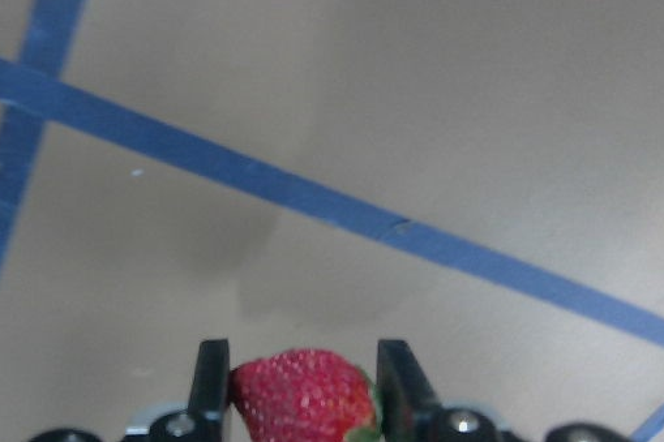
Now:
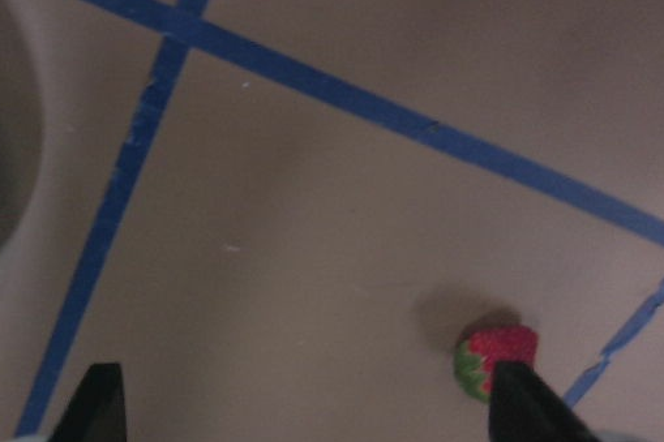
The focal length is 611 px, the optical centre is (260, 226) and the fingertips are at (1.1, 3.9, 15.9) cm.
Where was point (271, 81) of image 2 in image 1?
[174, 168]
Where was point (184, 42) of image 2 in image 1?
[37, 113]
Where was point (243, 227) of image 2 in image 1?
[149, 351]
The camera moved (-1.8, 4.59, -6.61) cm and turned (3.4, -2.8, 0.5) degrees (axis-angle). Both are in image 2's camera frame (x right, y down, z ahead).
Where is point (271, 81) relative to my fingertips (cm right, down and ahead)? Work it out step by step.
Same point in image 1: (174, 168)
Lens distortion: small
Without the rotation = (174, 168) rotated by (-3.4, 2.8, -0.5) degrees = (204, 205)
Shift in y = 205 - 81 = 124 px
Pixels from centre = 205 - 226 = -21 px
Depth = (focal length · move down - pixels from centre · move ahead) / shift = (611 · 4.59 - (-21) · (-6.61)) / 124 = (2804.49 - 138.81) / 124 = 2665.68 / 124 = 21.5 cm
Right of the camera = (x - centre x) · depth / focal length = (271 - 260) · 21.5 / 611 = 0.4 cm
Down from the camera = (y - centre y) · depth / focal length = (81 - 226) · 21.5 / 611 = -5.1 cm
Offset = (right, down, depth) - fingertips = (0.4, -5.1, 21.5) - (1.1, 3.9, 15.9) = (-0.7, -9.0, 5.6) cm
Between the fingers? no
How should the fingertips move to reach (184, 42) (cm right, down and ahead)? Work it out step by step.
Same point in image 1: (37, 113)
Lens distortion: small
Without the rotation = (37, 113) rotated by (-3.4, 2.8, -0.5) degrees = (71, 153)
Shift in x = 71 - 184 = -113 px
Pixels from centre = 71 - 260 = -189 px
Depth = (focal length · move right - pixels from centre · move ahead) / shift = (611 · (-1.8) - (-189) · (-6.61)) / (-113) = (-1099.8 - 1249.29) / (-113) = -2349.09 / (-113) = 20.8 cm
Right of the camera = (x - centre x) · depth / focal length = (184 - 260) · 20.8 / 611 = -2.6 cm
Down from the camera = (y - centre y) · depth / focal length = (42 - 226) · 20.8 / 611 = -6.3 cm
Offset = (right, down, depth) - fingertips = (-2.6, -6.3, 20.8) - (1.1, 3.9, 15.9) = (-3.7, -10.2, 4.9) cm
Between the fingers? no
